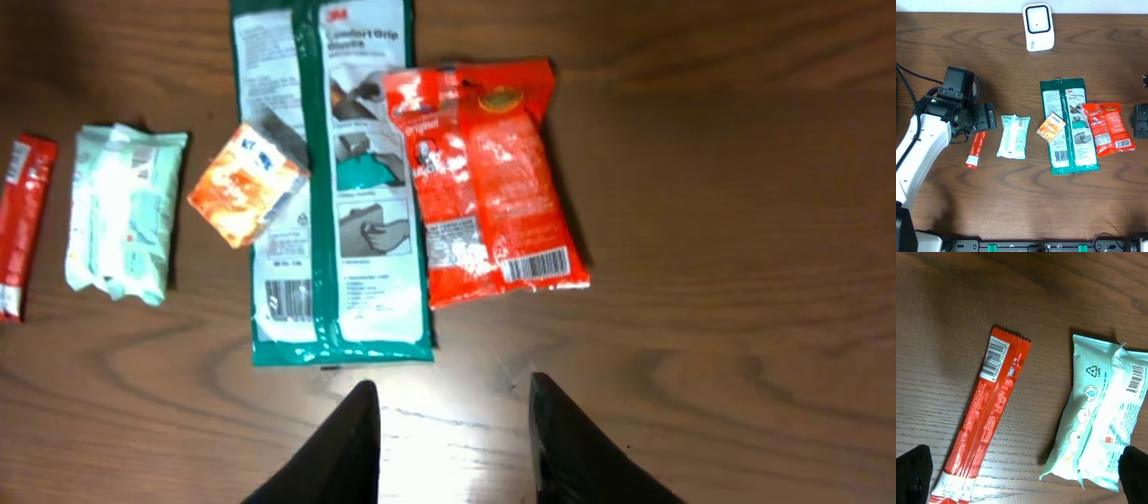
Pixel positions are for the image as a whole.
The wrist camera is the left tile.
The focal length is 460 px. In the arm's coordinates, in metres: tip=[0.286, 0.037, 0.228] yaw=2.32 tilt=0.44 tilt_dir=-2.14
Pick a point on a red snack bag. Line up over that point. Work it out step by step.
Red snack bag: at (477, 182)
Where the gripper would land: (484, 297)
Gap right in the image ≈ -0.004 m
Gap up in the image ≈ 0.078 m
Image right, in the arm's axes = (cos(yaw), sin(yaw)) = (cos(2.32), sin(2.32)) = (-0.681, 0.732)
Image up, in the arm's axes = (-sin(yaw), cos(yaw)) = (-0.732, -0.681)
Move = gap right × image right + gap up × image up = -0.004 × (-0.681, 0.732) + 0.078 × (-0.732, -0.681) = (-0.054, -0.056) m
Target = tip + move = (0.286, 0.037) + (-0.054, -0.056) = (0.232, -0.019) m
Length of the move = √((-0.054)² + (-0.056)²) = 0.078 m
Lined up already (within 0.02 m)? 0.078 ≥ 0.02, so no
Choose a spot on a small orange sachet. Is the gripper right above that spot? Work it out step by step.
Small orange sachet: at (247, 189)
Where the gripper would land: (484, 297)
Gap right in the image ≈ -0.158 m
Gap up in the image ≈ 0.075 m
Image right, in the arm's axes = (cos(yaw), sin(yaw)) = (cos(2.32), sin(2.32)) = (-0.681, 0.732)
Image up, in the arm's axes = (-sin(yaw), cos(yaw)) = (-0.732, -0.681)
Move = gap right × image right + gap up × image up = -0.158 × (-0.681, 0.732) + 0.075 × (-0.732, -0.681) = (0.053, -0.167) m
Target = tip + move = (0.286, 0.037) + (0.053, -0.167) = (0.339, -0.130) m
Length of the move = √(0.053² + (-0.167)²) = 0.175 m
Lined up (within 0.02 m)? 0.175 ≥ 0.02, so no
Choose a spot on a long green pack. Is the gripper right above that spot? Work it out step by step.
Long green pack: at (337, 182)
Where the gripper would land: (484, 297)
Gap right in the image ≈ -0.103 m
Gap up in the image ≈ 0.082 m
Image right, in the arm's axes = (cos(yaw), sin(yaw)) = (cos(2.32), sin(2.32)) = (-0.681, 0.732)
Image up, in the arm's axes = (-sin(yaw), cos(yaw)) = (-0.732, -0.681)
Move = gap right × image right + gap up × image up = -0.103 × (-0.681, 0.732) + 0.082 × (-0.732, -0.681) = (0.010, -0.131) m
Target = tip + move = (0.286, 0.037) + (0.010, -0.131) = (0.296, -0.094) m
Length of the move = √(0.010² + (-0.131)²) = 0.131 m
Lined up (within 0.02 m)? 0.131 ≥ 0.02, so no
